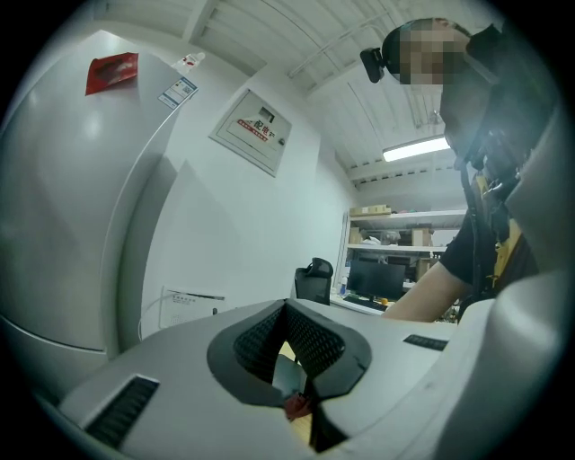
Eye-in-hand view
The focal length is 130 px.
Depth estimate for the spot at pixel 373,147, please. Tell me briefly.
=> Maybe 168.4cm.
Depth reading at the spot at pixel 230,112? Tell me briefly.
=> Maybe 64.3cm.
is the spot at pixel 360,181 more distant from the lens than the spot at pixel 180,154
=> Yes.
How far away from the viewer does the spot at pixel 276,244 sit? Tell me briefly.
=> About 88.1cm.
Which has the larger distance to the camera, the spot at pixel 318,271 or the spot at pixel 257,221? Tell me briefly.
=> That would be the spot at pixel 318,271.
